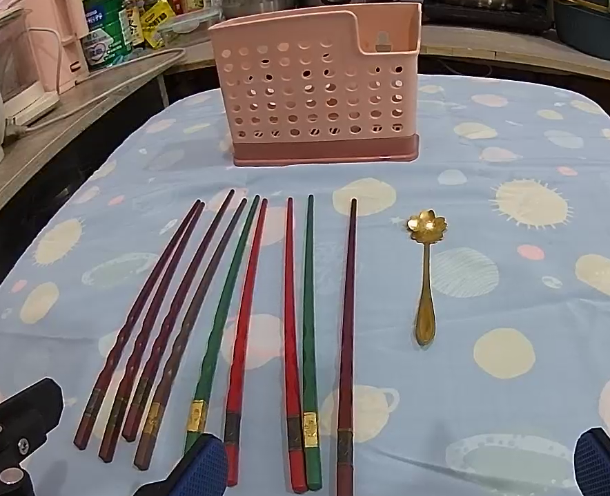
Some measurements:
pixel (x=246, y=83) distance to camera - 14.9 in
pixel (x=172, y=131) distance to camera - 22.0 in
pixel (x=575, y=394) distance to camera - 7.2 in
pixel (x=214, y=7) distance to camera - 37.0 in
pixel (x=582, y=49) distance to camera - 25.8 in
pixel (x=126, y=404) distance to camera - 9.3 in
